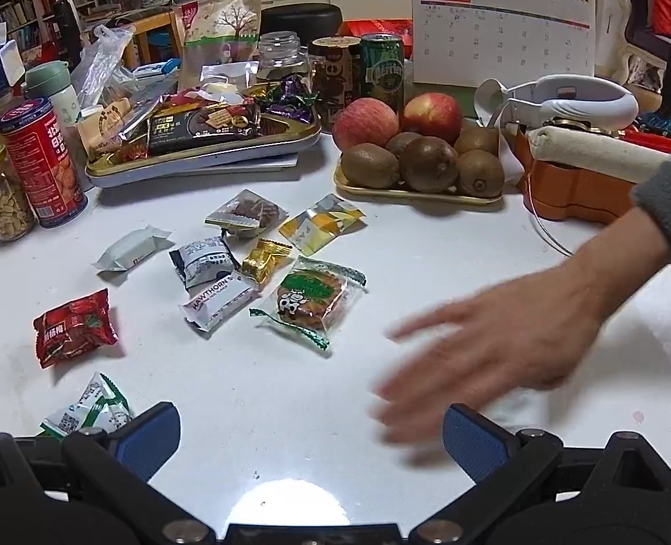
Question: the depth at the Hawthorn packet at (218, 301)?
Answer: 34.3 cm

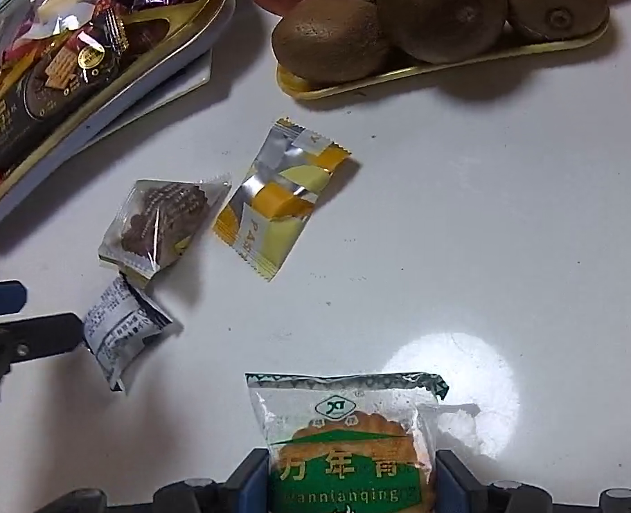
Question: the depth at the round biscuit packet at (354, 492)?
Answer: 11.7 cm

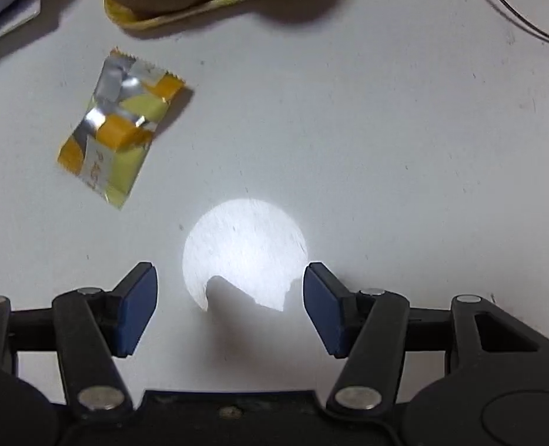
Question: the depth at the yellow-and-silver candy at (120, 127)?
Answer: 21.1 cm

